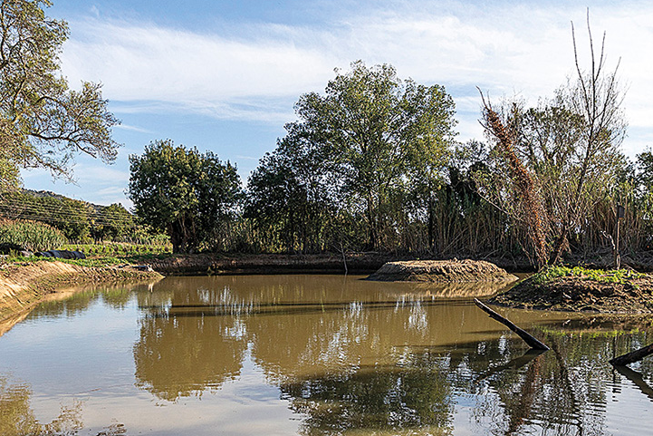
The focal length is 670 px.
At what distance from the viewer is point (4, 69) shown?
26.9 m

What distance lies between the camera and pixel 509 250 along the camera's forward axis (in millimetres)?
40189

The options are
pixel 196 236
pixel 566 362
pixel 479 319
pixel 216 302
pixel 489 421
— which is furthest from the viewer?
pixel 196 236

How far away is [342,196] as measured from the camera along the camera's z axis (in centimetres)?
4775

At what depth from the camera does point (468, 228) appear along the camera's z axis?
136ft

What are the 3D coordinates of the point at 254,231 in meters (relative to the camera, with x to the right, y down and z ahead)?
(-5.09, 1.17, 49.11)

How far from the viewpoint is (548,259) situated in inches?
978

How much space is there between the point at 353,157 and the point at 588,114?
23.8 m

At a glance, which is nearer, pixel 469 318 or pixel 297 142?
pixel 469 318

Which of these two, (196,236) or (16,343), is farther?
(196,236)

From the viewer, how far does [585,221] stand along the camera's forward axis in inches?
1375

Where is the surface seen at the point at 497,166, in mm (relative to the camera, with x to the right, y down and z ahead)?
(7154, -2043, 27937)

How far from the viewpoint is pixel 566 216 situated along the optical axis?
24552 millimetres

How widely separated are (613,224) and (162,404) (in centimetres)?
3216

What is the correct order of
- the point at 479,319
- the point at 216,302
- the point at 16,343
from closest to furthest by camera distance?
the point at 16,343 < the point at 479,319 < the point at 216,302

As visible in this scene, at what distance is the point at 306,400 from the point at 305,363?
2817mm

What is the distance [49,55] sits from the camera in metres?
26.9

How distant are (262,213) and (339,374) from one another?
126 feet

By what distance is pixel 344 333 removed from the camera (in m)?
15.9

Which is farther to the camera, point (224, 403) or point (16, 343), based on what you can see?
point (16, 343)

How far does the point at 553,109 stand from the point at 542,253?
7708mm

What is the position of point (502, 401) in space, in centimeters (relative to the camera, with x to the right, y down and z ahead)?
(243, 252, 889)

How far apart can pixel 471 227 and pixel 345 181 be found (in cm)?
1043
